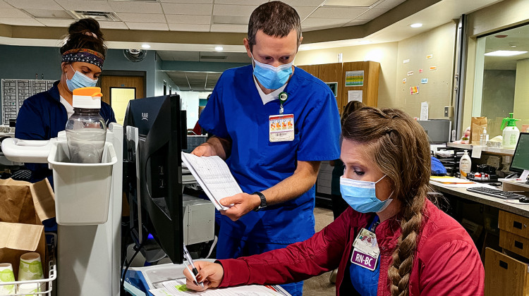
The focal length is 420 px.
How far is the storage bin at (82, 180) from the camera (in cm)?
63.1
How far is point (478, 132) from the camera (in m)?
4.07
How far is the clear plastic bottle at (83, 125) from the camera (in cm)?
68.1
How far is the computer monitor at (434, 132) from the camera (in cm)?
478.5
